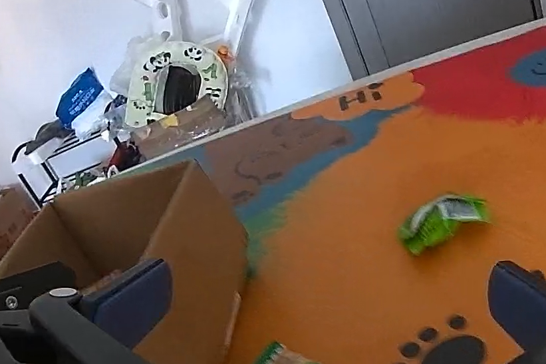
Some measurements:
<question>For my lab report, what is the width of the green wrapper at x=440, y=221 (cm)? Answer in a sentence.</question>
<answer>The true width of the green wrapper at x=440, y=221 is 2.7 cm.</answer>
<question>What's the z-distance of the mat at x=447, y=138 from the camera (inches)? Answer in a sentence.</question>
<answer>From the viewpoint of this photo, the mat at x=447, y=138 is 17.2 in away.</answer>
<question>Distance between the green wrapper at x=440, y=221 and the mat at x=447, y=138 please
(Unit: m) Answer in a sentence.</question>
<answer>The real-world distance between the green wrapper at x=440, y=221 and the mat at x=447, y=138 is approximately 0.138 m.</answer>
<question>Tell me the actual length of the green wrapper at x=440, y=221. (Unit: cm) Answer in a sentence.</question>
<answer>Taking its longest dimension, the green wrapper at x=440, y=221 measures about 6.3 cm.</answer>
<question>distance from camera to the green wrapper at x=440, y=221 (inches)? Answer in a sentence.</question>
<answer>Seen from the camera, the green wrapper at x=440, y=221 lies at a depth of 12.4 in.</answer>
